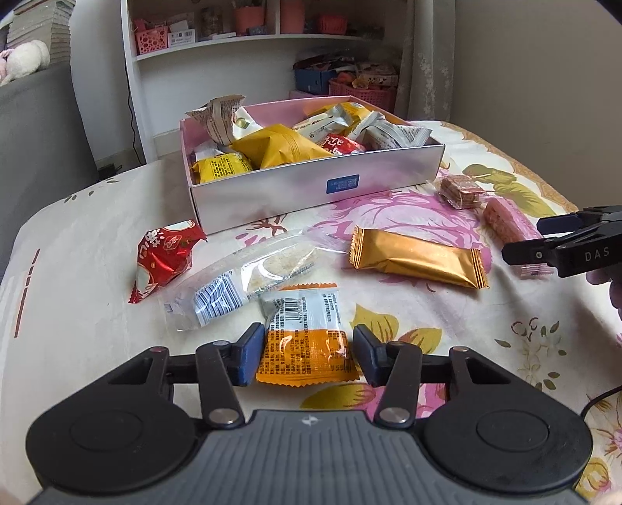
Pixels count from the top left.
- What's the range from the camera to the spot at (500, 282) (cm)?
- about 19.4 centimeters
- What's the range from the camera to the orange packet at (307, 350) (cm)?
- about 13.4 centimeters
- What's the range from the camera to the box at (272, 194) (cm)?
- about 22.5 centimeters
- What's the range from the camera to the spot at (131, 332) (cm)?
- about 15.9 centimeters
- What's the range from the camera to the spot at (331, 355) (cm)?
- about 13.1 centimeters
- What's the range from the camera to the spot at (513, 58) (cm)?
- about 56.4 centimeters
